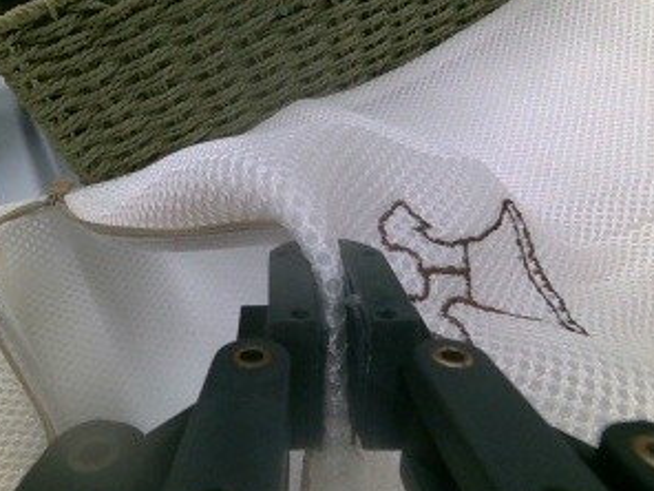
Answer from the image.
* **lens-to-point at (533, 270) distance:** 8.1 inches.
* **lens-to-point at (25, 100) distance:** 8.3 inches.
* **lens-to-point at (571, 32) distance:** 12.0 inches.
* **lens-to-point at (619, 40) distance:** 11.5 inches.
* **lens-to-point at (294, 100) distance:** 11.4 inches.
